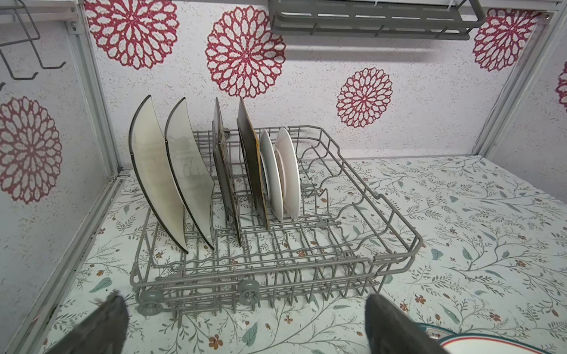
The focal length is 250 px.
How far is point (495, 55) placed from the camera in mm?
810

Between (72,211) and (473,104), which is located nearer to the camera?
(72,211)

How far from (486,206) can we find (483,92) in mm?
384

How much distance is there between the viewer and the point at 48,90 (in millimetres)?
417

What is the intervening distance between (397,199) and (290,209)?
328 millimetres

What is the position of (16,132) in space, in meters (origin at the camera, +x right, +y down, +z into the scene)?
(-0.433, -0.066, 0.345)

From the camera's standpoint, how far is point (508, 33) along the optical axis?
0.782 m

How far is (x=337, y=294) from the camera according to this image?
435mm

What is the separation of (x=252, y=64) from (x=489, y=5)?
62.2 centimetres

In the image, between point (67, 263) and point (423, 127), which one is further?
point (423, 127)

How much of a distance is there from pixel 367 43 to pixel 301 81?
197 millimetres

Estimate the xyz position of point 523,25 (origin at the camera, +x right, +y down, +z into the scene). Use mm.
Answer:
(652, -396, 779)

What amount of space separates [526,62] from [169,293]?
110.0 centimetres

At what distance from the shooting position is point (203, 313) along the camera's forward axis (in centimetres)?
37.3

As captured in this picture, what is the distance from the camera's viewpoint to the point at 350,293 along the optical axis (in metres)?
0.440

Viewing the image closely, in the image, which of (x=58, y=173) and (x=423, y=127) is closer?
(x=58, y=173)

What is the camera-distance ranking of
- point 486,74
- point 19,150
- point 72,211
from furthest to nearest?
point 486,74 > point 72,211 > point 19,150

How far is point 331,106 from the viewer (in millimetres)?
769

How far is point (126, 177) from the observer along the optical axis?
2.099 ft

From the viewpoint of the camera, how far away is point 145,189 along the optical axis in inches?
13.24

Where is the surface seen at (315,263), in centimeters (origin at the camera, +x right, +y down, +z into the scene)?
(4.3, 12.1, 39.0)

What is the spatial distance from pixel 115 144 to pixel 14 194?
0.333 m

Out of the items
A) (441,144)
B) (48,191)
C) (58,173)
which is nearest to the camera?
(48,191)
